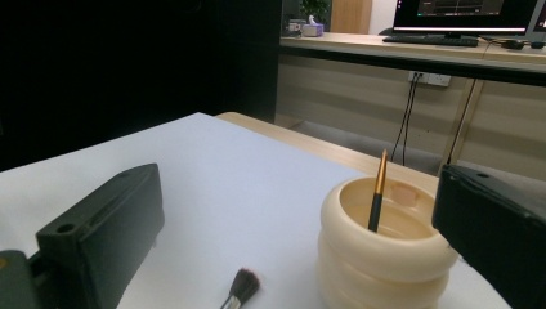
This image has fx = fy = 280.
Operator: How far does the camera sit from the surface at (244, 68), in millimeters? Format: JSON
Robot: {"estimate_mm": 1507}
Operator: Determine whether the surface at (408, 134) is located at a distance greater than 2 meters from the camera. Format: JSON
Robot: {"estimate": false}
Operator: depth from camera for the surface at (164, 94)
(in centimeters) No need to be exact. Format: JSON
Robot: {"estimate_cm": 136}
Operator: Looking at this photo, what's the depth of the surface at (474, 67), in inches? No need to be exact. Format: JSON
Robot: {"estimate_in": 35}
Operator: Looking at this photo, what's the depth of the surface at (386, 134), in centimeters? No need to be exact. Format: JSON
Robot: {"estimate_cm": 153}
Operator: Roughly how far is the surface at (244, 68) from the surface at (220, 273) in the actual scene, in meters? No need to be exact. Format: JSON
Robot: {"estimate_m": 1.37}
